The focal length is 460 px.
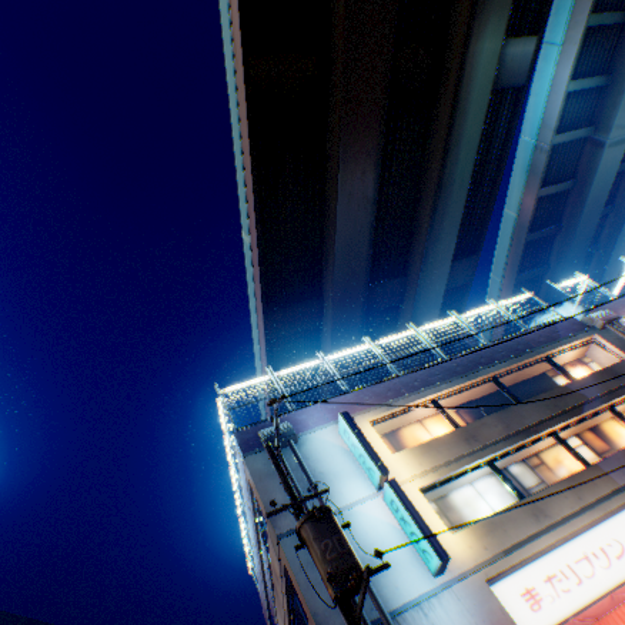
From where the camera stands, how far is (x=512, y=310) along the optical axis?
40.3 metres

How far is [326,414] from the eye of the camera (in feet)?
51.4

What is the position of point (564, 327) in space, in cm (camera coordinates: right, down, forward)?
(1094, 76, 1984)

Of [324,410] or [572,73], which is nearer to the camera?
[324,410]

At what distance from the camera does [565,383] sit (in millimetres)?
17000

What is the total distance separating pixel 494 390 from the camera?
18.1 meters

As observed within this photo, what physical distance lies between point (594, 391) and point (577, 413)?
152 centimetres

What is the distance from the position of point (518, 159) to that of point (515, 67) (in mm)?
6958

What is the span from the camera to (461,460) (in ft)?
46.3

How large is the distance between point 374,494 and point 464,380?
20.5ft

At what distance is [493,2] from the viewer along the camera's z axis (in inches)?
933

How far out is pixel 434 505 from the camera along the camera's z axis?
13918 millimetres

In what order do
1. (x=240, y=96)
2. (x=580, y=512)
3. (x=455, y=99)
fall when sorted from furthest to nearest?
(x=455, y=99), (x=240, y=96), (x=580, y=512)

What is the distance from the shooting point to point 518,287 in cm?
3889

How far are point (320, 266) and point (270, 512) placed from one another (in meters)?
21.2

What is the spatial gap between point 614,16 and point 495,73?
824 centimetres

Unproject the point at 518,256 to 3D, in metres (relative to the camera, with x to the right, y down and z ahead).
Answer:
(16.05, -4.16, 36.15)

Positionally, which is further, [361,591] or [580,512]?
[580,512]

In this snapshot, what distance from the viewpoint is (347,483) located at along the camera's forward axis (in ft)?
44.0

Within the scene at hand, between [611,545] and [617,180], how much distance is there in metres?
32.8

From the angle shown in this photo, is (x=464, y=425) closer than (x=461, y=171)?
Yes

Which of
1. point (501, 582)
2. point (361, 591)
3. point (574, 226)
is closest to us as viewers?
point (361, 591)

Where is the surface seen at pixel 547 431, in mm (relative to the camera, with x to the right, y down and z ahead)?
(8063, 4150, 15300)
